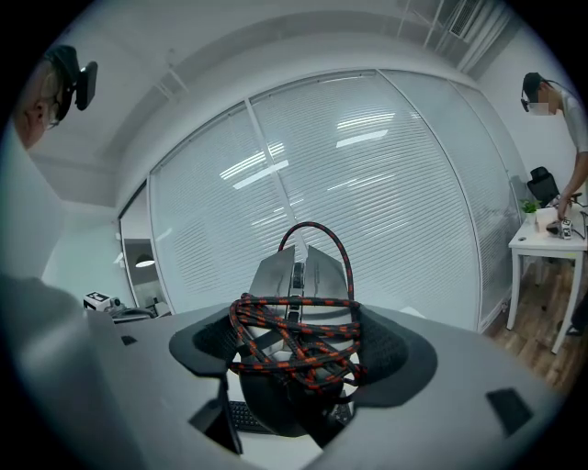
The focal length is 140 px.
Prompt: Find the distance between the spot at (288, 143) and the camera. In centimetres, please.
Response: 72.4 centimetres

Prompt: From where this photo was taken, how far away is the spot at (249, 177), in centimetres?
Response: 75.4 centimetres

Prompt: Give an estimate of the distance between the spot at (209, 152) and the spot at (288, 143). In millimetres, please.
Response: 576 millimetres

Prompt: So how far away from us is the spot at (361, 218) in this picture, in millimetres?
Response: 666 millimetres

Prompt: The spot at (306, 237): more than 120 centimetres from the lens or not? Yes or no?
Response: no

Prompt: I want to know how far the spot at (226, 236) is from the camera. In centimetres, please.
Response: 76.2 centimetres

